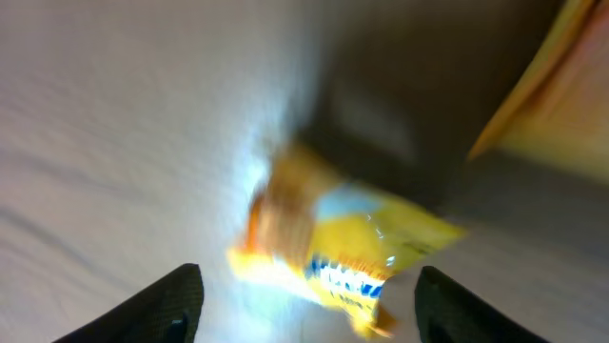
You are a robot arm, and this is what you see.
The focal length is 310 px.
<question>From the camera, how far is the yellow packet in cm? A rough figure will do. Leave out the unit.</question>
<answer>11</answer>
<question>Follow the gripper's pointing line: does it get within 3 cm of the yellow packet?</question>
<answer>yes</answer>
